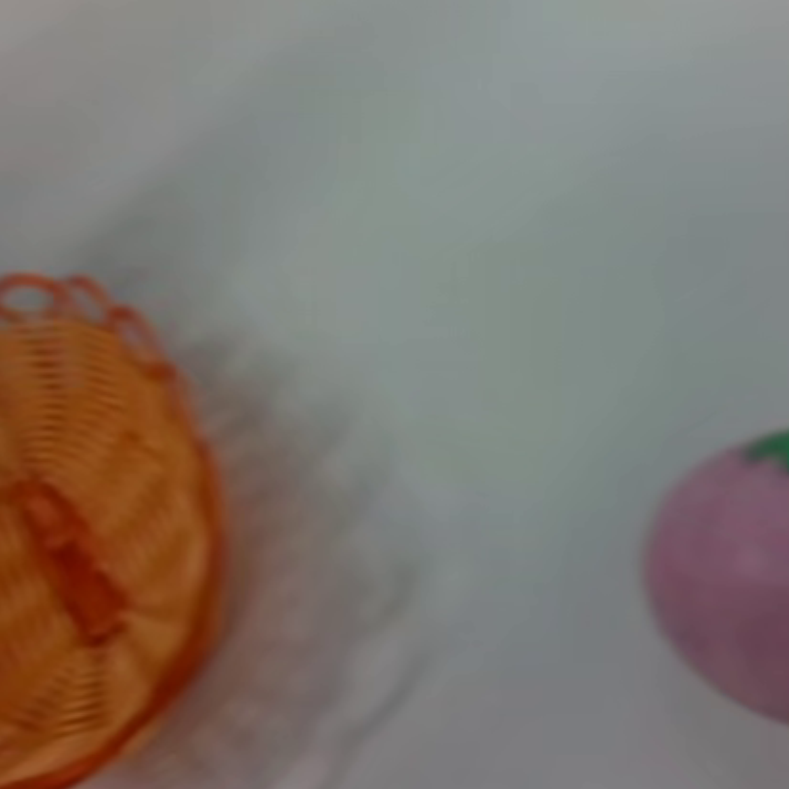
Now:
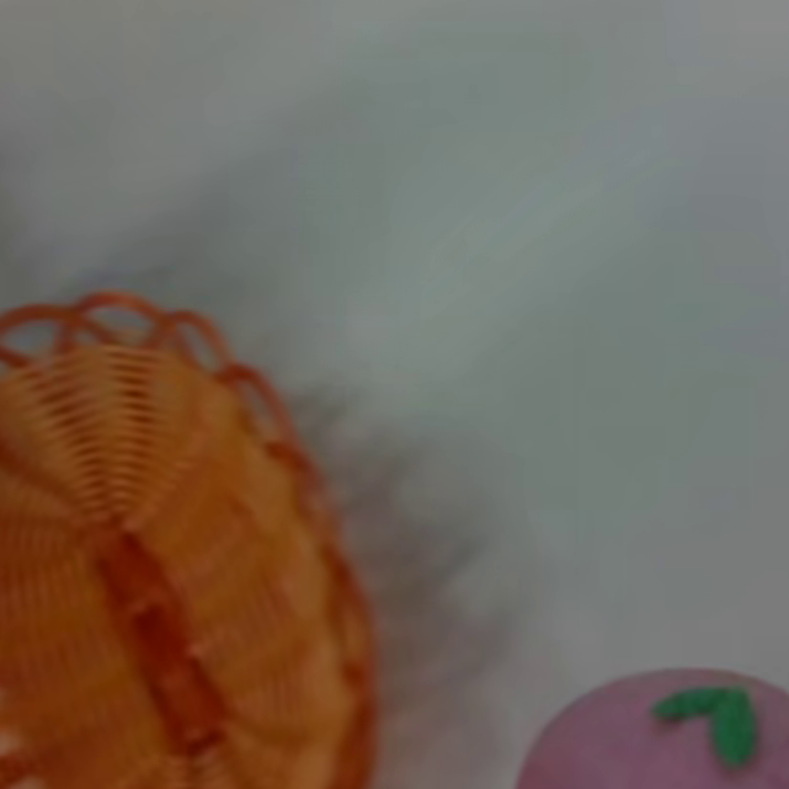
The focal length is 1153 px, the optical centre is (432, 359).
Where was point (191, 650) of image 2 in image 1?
[98, 565]
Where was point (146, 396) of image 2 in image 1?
[54, 364]
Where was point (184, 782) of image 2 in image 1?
[90, 667]
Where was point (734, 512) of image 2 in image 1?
[554, 355]
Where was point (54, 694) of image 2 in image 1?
out of view
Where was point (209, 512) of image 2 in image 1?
[110, 451]
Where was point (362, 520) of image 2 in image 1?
[245, 436]
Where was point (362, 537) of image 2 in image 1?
[245, 450]
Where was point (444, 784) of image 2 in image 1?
[316, 627]
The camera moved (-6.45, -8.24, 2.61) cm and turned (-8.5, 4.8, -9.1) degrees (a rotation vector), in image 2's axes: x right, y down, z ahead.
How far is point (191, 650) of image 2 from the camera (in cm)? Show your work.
In image 1: (98, 565)
Lens distortion: small
With the camera's turn undone = (98, 565) rotated by (8.5, -4.8, 9.1) degrees = (-20, 332)
Shift in y = 332 − 650 = -318 px
Pixels from centre = 332 − 359 = -27 px
Depth = (focal length × move down − pixels from centre × move ahead) ÷ shift = (1153 × (-8.24) − (-27) × 2.61) ÷ (-318) = (-9500.72 − (-70.47)) ÷ (-318) = -9430.25 ÷ (-318) = 29.7 cm
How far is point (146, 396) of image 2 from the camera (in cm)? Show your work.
In image 1: (54, 364)
Lens distortion: small
With the camera's turn undone = (54, 364) rotated by (8.5, -4.8, 9.1) degrees = (-44, 119)
Shift in y = 119 − 396 = -277 px
Pixels from centre = 119 − 359 = -240 px
Depth = (focal length × move down − pixels from centre × move ahead) ÷ shift = (1153 × (-8.24) − (-240) × 2.61) ÷ (-277) = (-9500.72 − (-626.4)) ÷ (-277) = -8874.32 ÷ (-277) = 32.0 cm
